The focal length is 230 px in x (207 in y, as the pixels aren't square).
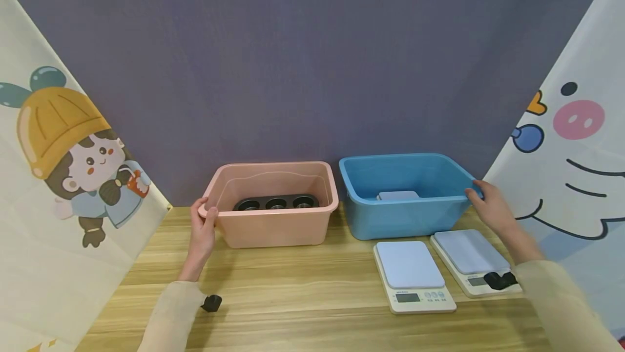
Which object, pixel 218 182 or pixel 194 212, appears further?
pixel 218 182

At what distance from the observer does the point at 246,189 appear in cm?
68.9

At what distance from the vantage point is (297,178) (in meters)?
0.68

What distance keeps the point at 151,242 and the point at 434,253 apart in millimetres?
767

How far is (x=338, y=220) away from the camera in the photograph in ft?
2.34

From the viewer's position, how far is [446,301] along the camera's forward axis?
47.7 cm

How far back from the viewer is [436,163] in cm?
68.8

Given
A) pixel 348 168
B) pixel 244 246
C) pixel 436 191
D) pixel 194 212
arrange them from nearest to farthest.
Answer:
pixel 194 212 → pixel 244 246 → pixel 348 168 → pixel 436 191

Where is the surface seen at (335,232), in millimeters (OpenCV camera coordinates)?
(75, 183, 668)

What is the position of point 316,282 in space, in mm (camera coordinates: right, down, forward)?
(15, 276, 530)

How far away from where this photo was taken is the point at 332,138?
631mm

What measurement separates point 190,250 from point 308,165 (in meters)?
0.37

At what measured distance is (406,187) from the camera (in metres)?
0.76

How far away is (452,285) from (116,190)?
82.0 centimetres

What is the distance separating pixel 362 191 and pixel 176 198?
0.59 m

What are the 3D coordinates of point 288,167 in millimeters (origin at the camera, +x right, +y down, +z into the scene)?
(-60, -28, 650)

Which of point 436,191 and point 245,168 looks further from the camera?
point 436,191

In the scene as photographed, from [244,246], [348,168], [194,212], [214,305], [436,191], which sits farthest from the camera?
[436,191]

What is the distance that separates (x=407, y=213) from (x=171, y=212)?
0.71 meters

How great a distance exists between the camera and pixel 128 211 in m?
0.57

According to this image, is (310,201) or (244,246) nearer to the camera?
(244,246)

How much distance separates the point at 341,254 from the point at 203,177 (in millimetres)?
454

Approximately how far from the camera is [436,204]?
55.4 cm
